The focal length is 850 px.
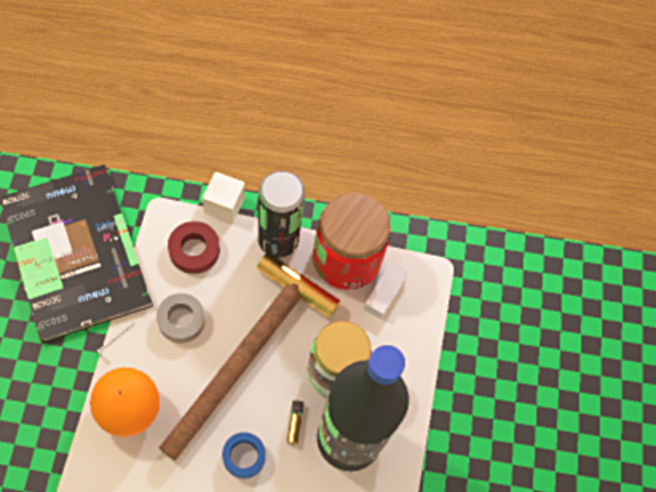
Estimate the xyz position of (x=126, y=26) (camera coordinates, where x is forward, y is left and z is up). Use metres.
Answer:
(2.009, 0.476, 0.520)

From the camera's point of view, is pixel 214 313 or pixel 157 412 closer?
pixel 157 412

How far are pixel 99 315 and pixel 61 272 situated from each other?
0.252 feet

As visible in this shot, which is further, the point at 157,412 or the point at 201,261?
the point at 201,261

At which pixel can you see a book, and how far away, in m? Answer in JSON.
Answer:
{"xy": [74, 253], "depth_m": 1.043}

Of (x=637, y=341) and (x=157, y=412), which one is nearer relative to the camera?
(x=157, y=412)

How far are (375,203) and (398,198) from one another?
2.866 ft

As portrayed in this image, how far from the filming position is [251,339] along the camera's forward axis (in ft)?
3.288

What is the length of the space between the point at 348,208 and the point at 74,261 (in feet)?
1.140

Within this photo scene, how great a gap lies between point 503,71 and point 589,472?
4.065ft

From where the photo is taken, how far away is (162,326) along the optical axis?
3.300ft

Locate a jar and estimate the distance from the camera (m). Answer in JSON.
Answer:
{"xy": [335, 353], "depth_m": 0.930}

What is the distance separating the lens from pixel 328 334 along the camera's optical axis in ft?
3.079

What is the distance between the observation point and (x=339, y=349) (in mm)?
933

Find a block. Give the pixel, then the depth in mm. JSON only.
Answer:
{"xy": [224, 197], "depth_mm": 1062}

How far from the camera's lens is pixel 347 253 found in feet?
3.199

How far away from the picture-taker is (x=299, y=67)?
6.550 feet

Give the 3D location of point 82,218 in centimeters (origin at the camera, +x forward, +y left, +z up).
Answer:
(106.5, 31.3, 3.6)

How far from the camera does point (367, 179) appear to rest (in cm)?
188.5

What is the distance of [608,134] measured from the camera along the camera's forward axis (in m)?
1.984
